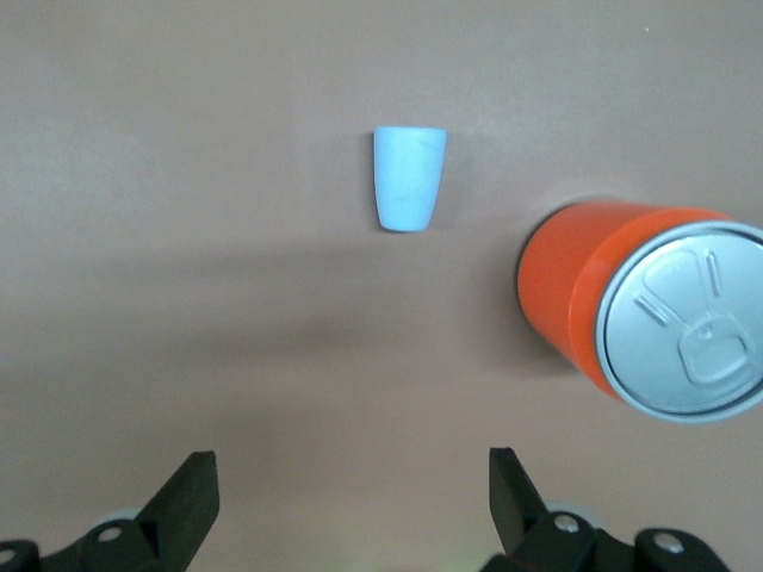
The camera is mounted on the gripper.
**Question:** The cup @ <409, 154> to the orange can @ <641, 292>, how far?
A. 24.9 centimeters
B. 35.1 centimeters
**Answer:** A

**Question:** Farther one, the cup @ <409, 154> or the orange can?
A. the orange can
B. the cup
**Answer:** B

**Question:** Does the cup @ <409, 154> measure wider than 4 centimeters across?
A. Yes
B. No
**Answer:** A

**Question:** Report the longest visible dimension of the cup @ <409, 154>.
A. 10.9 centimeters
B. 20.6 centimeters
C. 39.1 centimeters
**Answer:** A

